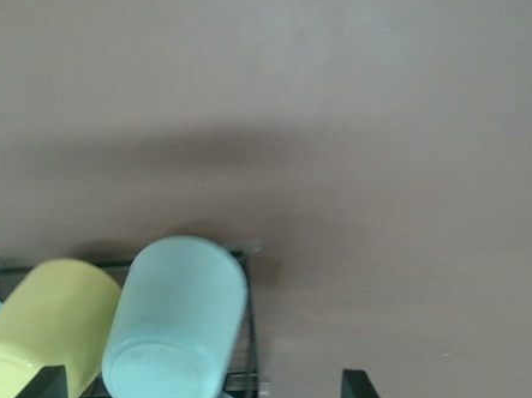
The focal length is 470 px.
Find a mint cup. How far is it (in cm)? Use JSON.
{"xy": [174, 326], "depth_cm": 21.5}
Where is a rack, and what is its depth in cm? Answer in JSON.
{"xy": [249, 383], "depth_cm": 38.7}
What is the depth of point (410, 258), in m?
0.363
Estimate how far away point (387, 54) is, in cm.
32.3
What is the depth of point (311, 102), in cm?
33.4
